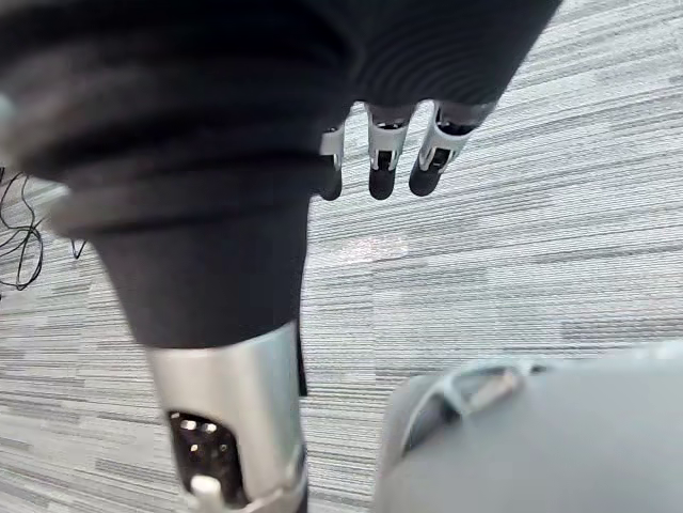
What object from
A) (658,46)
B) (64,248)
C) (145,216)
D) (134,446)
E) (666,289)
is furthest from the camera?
(64,248)

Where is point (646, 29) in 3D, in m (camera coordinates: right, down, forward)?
(0.602, -0.460, 0.588)

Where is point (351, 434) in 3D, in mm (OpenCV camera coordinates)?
(33, 292, 566)

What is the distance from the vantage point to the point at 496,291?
1.862 ft

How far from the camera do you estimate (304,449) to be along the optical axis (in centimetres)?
6.6

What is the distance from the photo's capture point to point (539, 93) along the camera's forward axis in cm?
62.8

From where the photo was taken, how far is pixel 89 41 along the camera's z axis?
34mm

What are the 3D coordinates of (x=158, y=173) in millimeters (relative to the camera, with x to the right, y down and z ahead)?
(-24, -13, 43)

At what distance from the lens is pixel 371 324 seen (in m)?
0.619

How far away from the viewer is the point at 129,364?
0.804 metres

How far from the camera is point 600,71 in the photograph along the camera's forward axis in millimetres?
596

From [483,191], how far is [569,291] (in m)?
0.228

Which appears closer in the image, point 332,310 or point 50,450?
point 332,310

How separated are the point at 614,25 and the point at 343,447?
95.7 cm

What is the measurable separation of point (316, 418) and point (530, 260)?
479 millimetres

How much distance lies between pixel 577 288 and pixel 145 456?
0.924 m

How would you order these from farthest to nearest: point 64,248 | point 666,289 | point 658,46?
1. point 64,248
2. point 658,46
3. point 666,289

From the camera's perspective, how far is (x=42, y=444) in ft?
2.719

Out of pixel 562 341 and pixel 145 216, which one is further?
pixel 562 341

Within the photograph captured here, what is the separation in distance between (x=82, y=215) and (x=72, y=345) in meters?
1.123

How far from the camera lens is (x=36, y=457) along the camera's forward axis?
0.821 metres

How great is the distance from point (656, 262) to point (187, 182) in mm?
695
